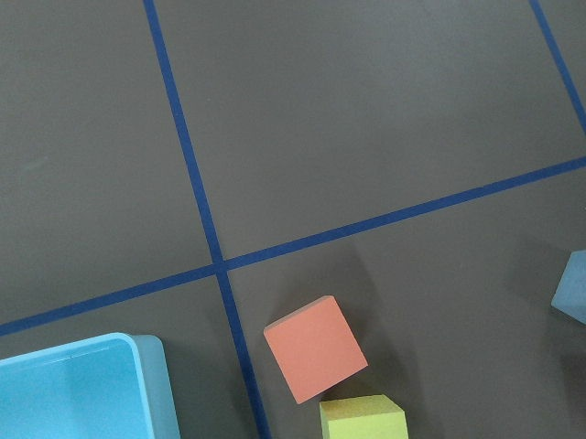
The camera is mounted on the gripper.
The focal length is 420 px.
Is pixel 103,307 less than 70 cm from the camera?
Yes.

What depth does the camera see pixel 190,289 at (centimeters)?
About 39.1 cm.

Give me the direct distance from pixel 190,289 to pixel 474,387. (in centimeters)
About 27.6 cm.

